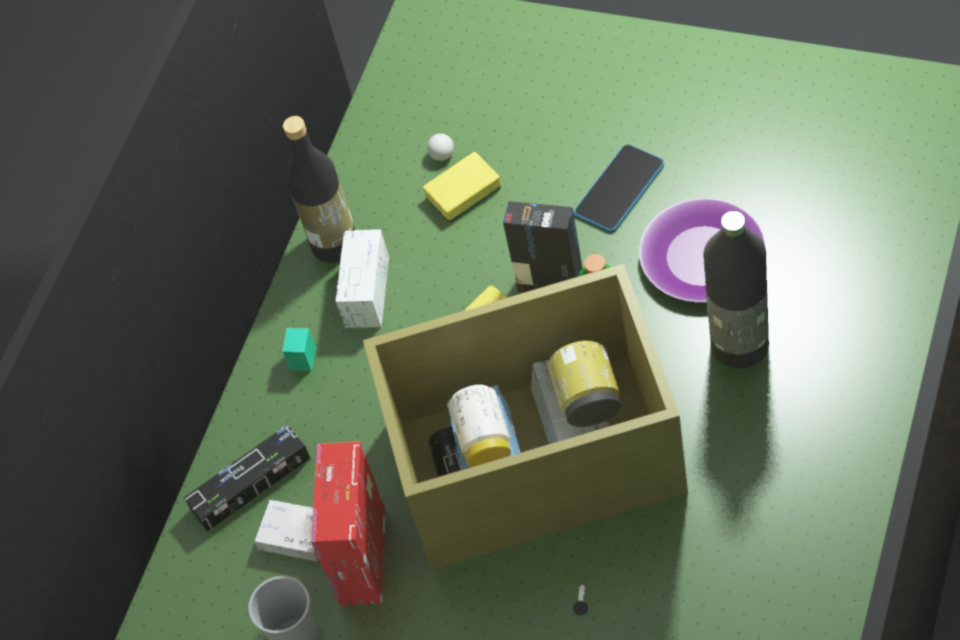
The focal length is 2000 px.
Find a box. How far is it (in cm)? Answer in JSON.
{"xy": [541, 244], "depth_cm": 294.9}
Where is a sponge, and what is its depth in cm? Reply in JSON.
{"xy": [462, 187], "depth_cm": 315.7}
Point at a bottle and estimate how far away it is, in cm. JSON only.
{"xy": [737, 294], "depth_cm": 278.0}
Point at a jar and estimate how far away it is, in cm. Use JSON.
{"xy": [479, 425], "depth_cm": 273.4}
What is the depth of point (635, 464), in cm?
273.7
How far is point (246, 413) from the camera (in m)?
3.019
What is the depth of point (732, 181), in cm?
313.0
